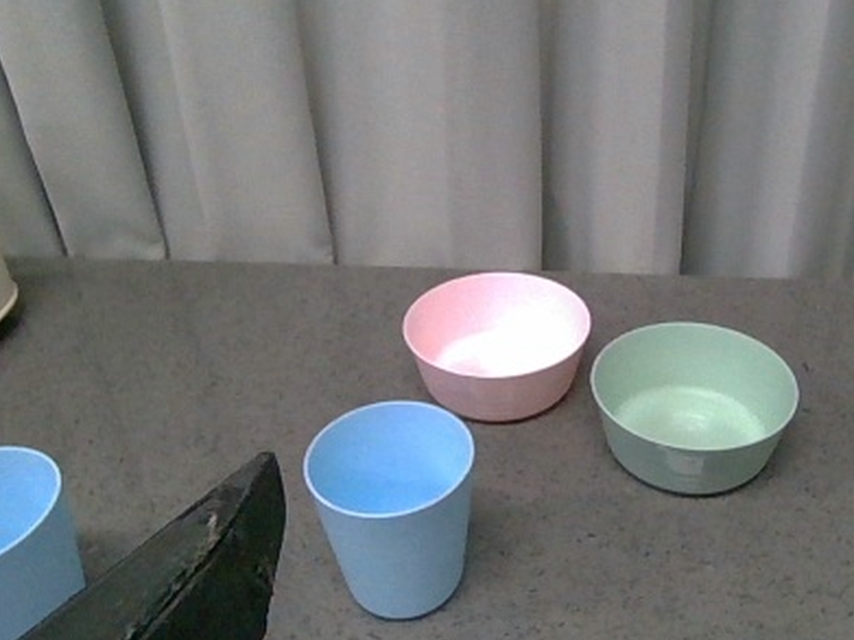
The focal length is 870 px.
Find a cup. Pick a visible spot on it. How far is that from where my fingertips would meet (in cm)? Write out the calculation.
Where the fingertips would meet: at (620, 476), depth ≈ 10.0 cm
Cup: at (387, 468), depth ≈ 44.4 cm
Forward = object depth − fingertip depth = 44.4 − 10.0 = 34.4 cm
Right of the fingertips ≈ -9.1 cm
Down from the fingertips ≈ 7.3 cm
Straight-line distance = √(forward² + right² + down²) = √(34.4² + (-9.1)² + 7.3²) = 36.3 cm
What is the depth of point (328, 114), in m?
0.670
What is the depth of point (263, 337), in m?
0.628
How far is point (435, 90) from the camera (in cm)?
63.4
